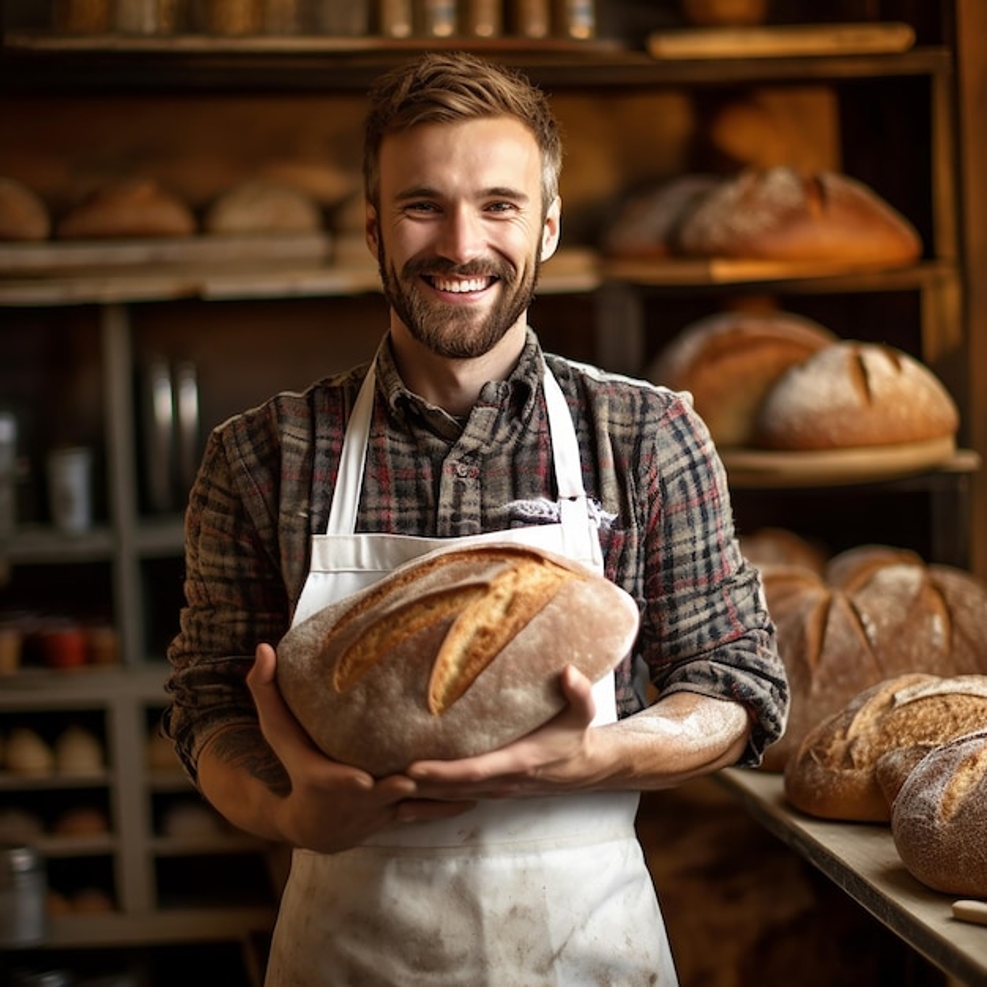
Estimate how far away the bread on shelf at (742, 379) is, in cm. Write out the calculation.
Edges: (818, 324), (717, 445)
Physical size ≈ 33.4 cm
Size in pixels = √((818 − 717)² + (445 − 324)²) = 158 px
Focal length ≈ 1510 px
Distance = focal length × physical size ÷ size in pixels = 1510 × 33.4 ÷ 158 = 319.2 cm
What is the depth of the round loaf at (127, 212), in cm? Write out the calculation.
Edges: (59, 225), (195, 222)
Physical size ≈ 29.5 cm
Size in pixels = √((195 − 59)² + (225 − 222)²) = 136 px
Distance = focal length × physical size ÷ size in pixels = 1510 × 29.5 ÷ 136 = 327.5 cm
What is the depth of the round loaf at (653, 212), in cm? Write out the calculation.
Edges: (605, 251), (717, 179)
Physical size ≈ 29.5 cm
Size in pixels = √((717 − 605)² + (251 − 179)²) = 133 px
Distance = focal length × physical size ÷ size in pixels = 1510 × 29.5 ÷ 133 = 334.9 cm
